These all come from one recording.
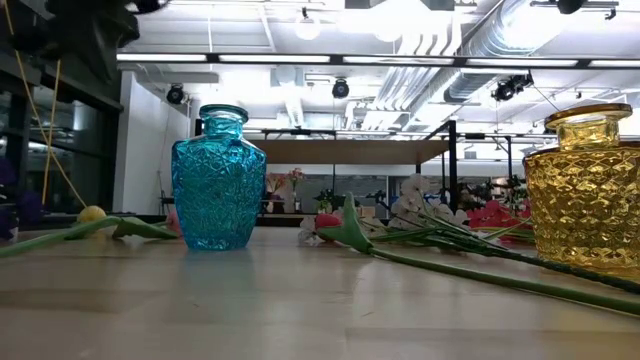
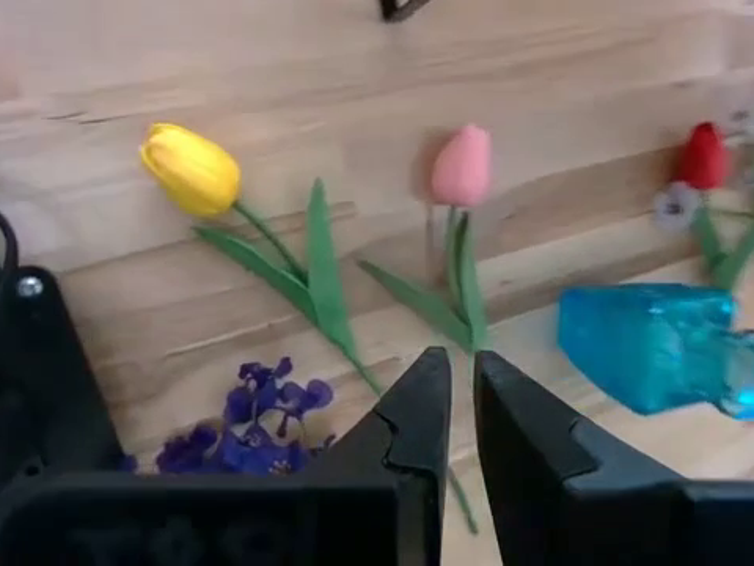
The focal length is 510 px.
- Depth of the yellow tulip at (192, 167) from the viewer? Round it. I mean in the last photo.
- About 9 inches.
